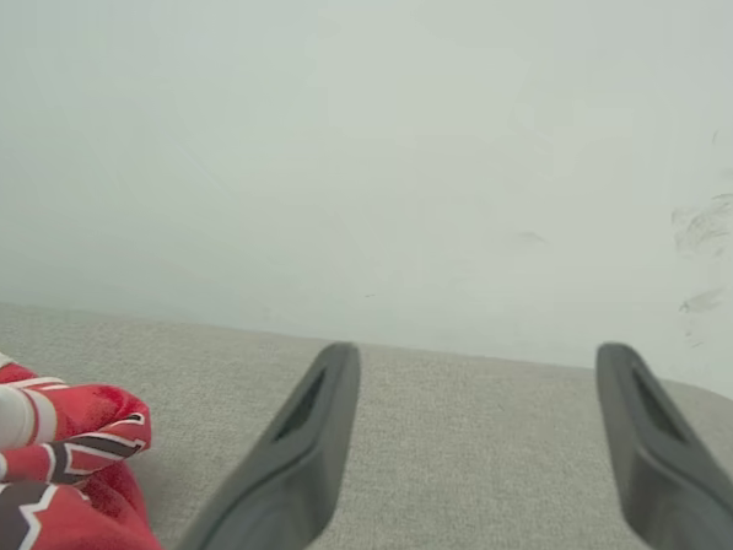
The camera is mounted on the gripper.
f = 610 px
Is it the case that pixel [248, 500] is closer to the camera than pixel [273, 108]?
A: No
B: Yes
B: Yes
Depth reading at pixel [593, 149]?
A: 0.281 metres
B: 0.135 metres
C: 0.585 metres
C: 0.585 metres
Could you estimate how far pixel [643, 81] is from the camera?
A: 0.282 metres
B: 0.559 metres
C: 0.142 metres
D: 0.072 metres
B: 0.559 metres
